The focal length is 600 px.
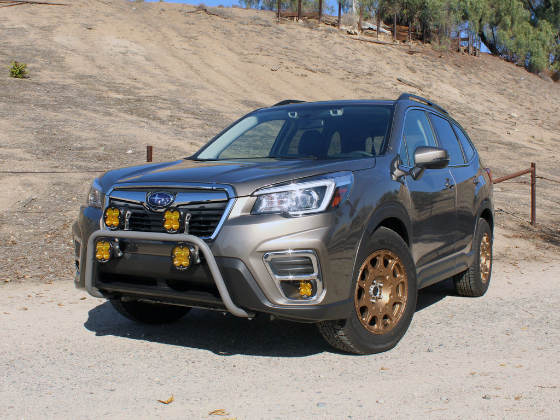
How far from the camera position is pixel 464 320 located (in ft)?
17.3

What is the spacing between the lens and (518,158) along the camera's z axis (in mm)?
21828

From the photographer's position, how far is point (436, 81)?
113ft

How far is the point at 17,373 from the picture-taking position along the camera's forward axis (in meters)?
3.79

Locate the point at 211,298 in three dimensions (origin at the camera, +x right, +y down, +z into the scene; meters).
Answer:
(-0.42, 0.54, 3.66)

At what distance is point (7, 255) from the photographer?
23.8ft

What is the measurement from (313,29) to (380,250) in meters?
36.6

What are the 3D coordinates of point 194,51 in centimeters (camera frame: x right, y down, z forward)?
(-444, -829, 3125)

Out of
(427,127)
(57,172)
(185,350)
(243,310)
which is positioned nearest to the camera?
(243,310)

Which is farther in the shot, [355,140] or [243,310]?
[355,140]

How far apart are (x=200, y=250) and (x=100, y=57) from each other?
2547cm

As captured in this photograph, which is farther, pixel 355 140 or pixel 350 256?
pixel 355 140

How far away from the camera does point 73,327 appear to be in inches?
191

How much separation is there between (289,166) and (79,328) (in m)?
2.26

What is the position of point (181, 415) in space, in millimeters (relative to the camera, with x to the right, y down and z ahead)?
(-519, 1082, 3146)

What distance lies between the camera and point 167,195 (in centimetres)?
375

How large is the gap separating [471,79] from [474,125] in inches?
444

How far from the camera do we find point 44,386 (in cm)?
357

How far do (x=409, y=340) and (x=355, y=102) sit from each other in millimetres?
2081

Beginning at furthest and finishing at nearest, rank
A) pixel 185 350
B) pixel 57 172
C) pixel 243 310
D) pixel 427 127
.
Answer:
pixel 57 172
pixel 427 127
pixel 185 350
pixel 243 310

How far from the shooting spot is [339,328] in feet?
12.8

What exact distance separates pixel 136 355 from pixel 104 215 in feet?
3.31
